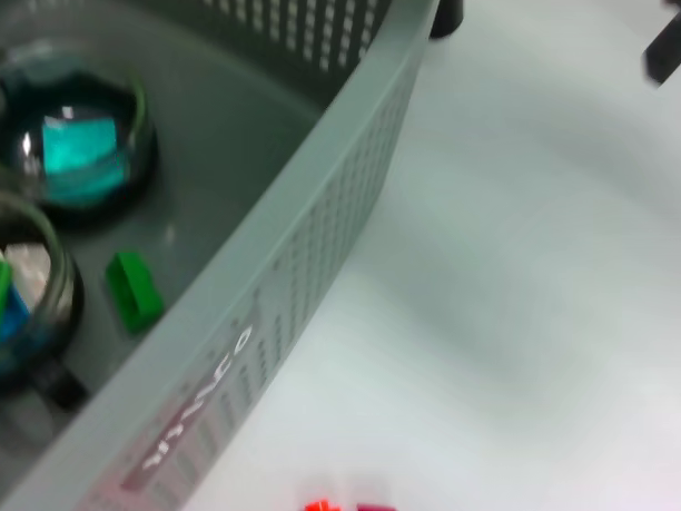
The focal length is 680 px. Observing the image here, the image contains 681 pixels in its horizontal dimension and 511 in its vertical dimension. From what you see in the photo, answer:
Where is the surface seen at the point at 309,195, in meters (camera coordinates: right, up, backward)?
(-0.007, 0.013, -0.151)

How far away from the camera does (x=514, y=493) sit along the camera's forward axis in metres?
0.274

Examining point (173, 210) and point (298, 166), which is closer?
point (298, 166)

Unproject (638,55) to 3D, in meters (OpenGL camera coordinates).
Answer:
(0.165, 0.111, -0.382)

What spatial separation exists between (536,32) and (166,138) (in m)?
0.212

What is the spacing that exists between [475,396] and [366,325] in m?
0.055

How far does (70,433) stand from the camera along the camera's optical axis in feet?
0.400

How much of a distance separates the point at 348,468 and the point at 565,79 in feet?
0.775

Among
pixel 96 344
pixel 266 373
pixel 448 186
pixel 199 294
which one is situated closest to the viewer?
pixel 199 294

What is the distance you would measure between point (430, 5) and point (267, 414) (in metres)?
0.172

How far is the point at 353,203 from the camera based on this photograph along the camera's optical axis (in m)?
0.244

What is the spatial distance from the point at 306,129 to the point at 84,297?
0.443 ft

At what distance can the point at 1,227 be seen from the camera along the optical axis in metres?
0.274

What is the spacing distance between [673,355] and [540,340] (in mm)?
59

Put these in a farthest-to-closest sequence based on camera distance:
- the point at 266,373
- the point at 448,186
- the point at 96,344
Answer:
the point at 448,186
the point at 96,344
the point at 266,373

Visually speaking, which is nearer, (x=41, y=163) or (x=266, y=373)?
(x=266, y=373)

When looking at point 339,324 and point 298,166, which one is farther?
point 339,324

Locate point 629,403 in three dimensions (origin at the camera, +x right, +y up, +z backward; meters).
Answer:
(0.123, -0.063, -0.294)

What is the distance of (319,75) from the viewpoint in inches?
12.61

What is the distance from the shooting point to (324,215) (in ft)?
0.671

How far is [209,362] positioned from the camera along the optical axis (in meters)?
0.165

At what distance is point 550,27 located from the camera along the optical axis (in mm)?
387

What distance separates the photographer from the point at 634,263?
0.324m
